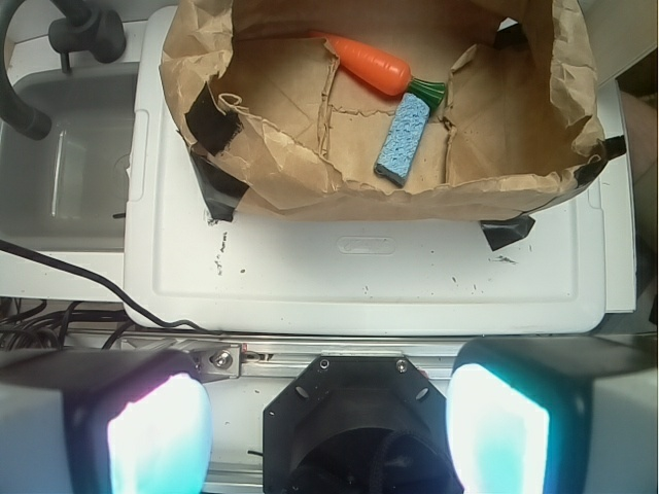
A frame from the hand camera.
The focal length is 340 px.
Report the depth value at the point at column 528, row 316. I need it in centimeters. 28.3 cm.
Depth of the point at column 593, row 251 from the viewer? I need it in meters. 0.288 m.
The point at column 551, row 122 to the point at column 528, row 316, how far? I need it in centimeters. 16.1 cm.
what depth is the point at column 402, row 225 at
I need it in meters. 0.289 m.
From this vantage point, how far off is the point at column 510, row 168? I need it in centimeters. 28.1 cm.
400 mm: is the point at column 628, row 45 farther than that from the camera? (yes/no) No.
